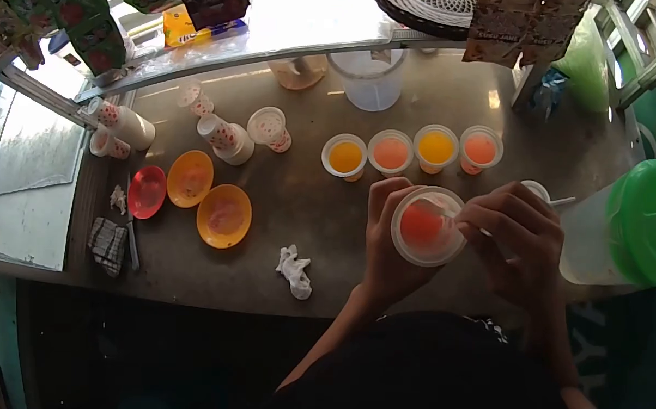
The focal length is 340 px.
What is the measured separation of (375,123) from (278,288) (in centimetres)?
36.0

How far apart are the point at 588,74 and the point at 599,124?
0.512ft

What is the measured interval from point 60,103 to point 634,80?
123.8cm

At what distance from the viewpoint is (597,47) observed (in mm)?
405

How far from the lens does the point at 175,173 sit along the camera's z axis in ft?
2.213

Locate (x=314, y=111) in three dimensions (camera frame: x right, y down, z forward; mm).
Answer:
(-29, -186, 656)

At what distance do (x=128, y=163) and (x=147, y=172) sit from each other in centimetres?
10.9

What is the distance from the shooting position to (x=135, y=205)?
685 millimetres

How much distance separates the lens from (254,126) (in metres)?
0.595

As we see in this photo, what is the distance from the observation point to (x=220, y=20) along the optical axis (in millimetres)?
327

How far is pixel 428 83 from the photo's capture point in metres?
0.613

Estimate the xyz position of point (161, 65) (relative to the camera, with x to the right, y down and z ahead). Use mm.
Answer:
(-317, -256, 533)

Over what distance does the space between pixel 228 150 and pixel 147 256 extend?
0.305 meters

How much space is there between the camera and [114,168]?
2.477 feet

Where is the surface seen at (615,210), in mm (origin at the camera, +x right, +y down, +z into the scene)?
(329, 9, 281)

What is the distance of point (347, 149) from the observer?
1.739 feet

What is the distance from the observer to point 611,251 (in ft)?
0.945

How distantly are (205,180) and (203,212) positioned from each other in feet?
0.263
